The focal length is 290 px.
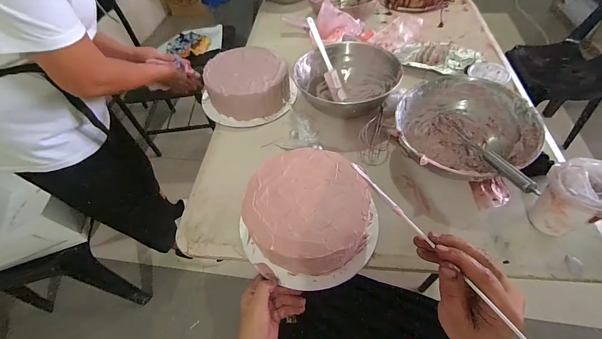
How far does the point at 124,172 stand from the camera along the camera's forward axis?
3.042 feet

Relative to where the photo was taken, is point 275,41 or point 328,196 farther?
point 275,41

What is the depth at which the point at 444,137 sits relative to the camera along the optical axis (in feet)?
1.917

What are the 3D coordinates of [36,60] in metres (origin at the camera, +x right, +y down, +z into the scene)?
(-0.464, -0.192, 0.500)

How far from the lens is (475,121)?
1.963 ft

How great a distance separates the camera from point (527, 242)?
1.542 ft

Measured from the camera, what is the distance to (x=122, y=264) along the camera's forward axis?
3.854 ft

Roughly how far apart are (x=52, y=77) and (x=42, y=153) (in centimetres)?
16.2

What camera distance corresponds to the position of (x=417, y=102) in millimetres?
600

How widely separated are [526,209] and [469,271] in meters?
0.367

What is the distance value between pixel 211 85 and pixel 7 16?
329mm

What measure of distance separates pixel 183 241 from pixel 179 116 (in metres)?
1.345

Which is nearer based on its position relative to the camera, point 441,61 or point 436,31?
point 441,61

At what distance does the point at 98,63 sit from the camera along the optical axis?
55.5cm

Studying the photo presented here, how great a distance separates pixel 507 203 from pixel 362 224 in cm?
27.6

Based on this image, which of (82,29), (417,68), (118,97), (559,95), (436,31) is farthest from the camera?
(559,95)

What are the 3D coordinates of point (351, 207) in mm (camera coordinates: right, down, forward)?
(76, 58, 434)

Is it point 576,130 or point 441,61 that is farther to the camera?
point 576,130

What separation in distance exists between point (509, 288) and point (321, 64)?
61.9 centimetres

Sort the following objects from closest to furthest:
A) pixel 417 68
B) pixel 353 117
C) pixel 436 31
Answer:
pixel 353 117, pixel 417 68, pixel 436 31

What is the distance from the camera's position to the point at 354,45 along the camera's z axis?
701 millimetres

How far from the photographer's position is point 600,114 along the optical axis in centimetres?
173.0

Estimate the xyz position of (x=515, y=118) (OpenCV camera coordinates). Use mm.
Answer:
(405, -97, 537)
